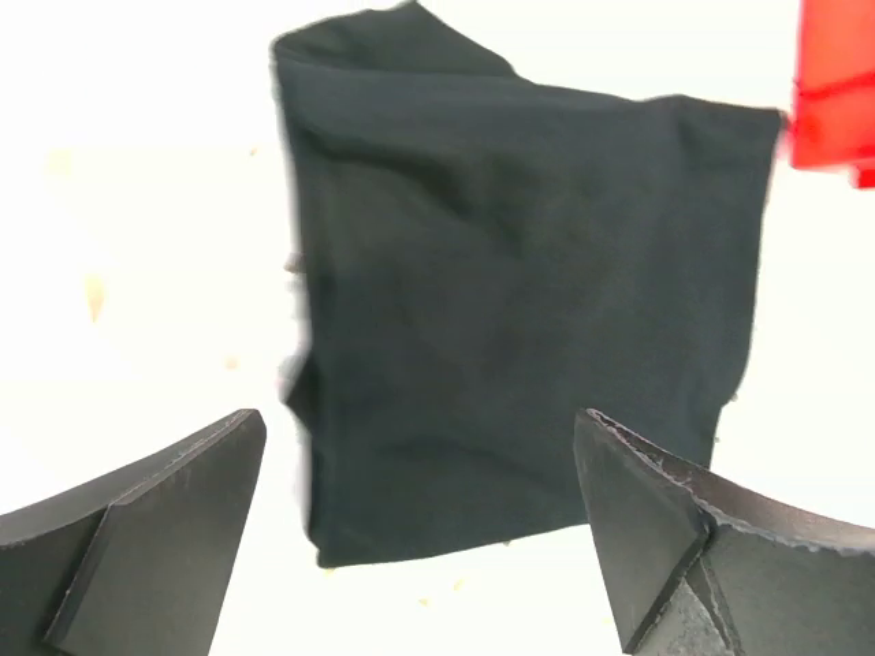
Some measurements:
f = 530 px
How far must the end effector move forward until its tips are level with the black cloth at column 529, row 253? Reply in plain English.
Answer: The black cloth at column 529, row 253 lies ahead of the gripper tips, along the gripper axis, by 11.7cm.
Measure the sideways offset of the black cloth at column 529, row 253 from the jaws. Reply in plain English.
Answer: Compared with the fingertips, the black cloth at column 529, row 253 sits off to the side by 4.9cm right.
